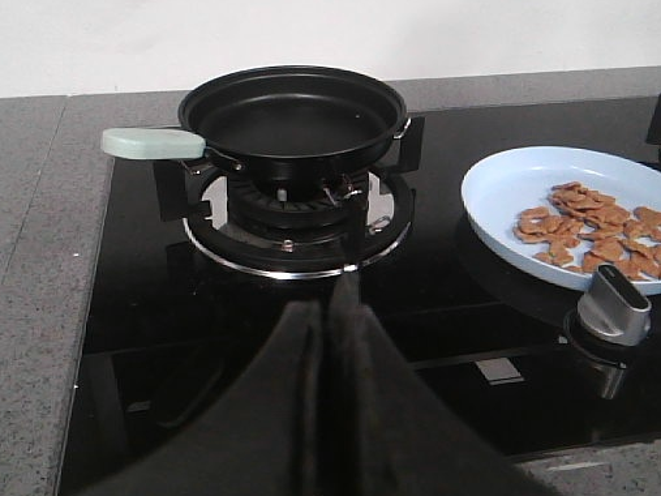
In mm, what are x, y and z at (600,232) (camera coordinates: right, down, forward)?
(199, -11, 472)

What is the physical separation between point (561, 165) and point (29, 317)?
1.407 feet

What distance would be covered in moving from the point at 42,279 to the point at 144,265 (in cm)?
6.6

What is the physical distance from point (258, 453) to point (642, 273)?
1.418 ft

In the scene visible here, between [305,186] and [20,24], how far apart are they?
40.4cm

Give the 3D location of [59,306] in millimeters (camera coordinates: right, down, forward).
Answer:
(-174, 37, 417)

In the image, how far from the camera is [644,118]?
66.9 centimetres

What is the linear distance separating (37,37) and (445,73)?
17.76 inches

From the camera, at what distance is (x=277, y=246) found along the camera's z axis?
0.45m

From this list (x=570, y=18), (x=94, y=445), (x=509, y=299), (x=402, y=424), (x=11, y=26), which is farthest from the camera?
(x=570, y=18)

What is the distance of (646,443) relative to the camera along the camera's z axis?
1.119 feet

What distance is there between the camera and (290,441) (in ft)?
0.24

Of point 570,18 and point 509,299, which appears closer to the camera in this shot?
point 509,299

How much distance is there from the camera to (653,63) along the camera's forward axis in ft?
2.65

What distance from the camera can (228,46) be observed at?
687 mm

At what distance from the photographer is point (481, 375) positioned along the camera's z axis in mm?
373

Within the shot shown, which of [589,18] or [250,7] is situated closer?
[250,7]

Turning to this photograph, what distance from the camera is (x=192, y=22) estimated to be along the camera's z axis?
26.15 inches

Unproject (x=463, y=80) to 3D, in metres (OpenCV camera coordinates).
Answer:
(0.159, -0.200, 0.753)

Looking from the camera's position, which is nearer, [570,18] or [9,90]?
[9,90]

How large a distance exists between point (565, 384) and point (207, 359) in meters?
0.20

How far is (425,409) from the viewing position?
8.2 centimetres

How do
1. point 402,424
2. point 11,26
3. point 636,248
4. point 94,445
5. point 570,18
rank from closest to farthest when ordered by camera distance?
point 402,424 → point 94,445 → point 636,248 → point 11,26 → point 570,18
